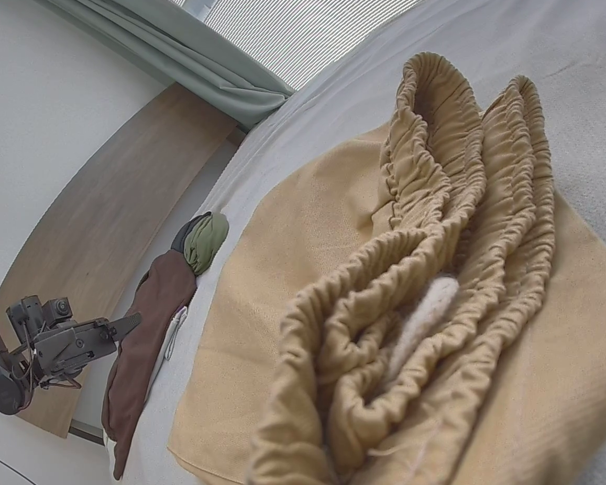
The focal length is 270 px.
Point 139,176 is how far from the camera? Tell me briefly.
About 1015mm from the camera.
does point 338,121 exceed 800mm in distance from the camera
No
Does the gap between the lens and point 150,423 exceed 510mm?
No
